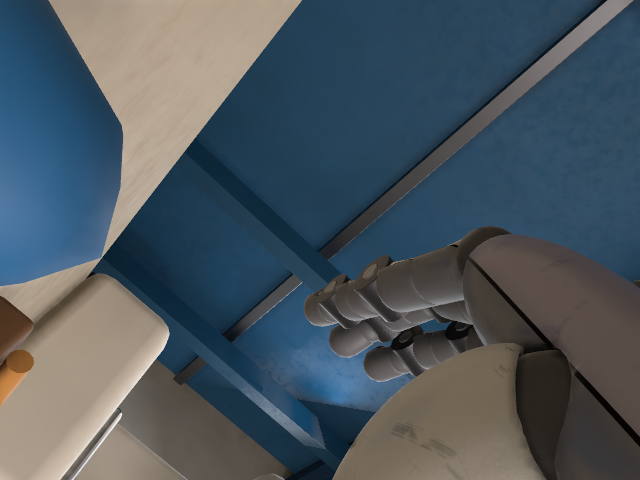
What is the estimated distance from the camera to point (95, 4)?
0.304 meters

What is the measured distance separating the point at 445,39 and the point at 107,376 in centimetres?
186.0

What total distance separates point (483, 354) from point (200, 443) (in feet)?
13.162

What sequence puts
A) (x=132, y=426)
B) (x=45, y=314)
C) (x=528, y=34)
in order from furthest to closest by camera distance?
(x=132, y=426), (x=528, y=34), (x=45, y=314)

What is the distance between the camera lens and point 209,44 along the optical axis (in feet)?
1.851

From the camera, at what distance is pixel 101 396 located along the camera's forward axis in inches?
40.12

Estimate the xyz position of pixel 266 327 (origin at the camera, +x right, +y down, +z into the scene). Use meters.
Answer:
(-0.313, 0.512, 3.332)

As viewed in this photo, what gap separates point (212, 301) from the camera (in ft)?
11.000

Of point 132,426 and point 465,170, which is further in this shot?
point 132,426

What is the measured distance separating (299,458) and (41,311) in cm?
313.0

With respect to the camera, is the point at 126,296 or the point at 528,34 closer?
the point at 126,296

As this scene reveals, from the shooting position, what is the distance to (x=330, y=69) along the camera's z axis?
2479 mm

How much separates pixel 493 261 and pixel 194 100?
66.3 centimetres

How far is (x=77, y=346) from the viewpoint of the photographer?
3.420 feet

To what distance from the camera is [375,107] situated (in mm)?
2505

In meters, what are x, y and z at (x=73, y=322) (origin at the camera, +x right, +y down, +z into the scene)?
(-0.461, 0.154, 1.065)

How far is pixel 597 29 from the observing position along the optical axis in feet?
6.843

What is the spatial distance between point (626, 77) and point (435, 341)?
7.843ft

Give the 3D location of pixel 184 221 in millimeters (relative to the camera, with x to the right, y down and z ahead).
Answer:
(-743, -101, 3120)

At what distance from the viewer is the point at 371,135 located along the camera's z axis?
2.573m

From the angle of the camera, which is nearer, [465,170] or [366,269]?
[366,269]

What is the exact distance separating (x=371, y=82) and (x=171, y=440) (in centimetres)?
258.6

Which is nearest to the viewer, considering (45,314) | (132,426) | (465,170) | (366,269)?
(366,269)
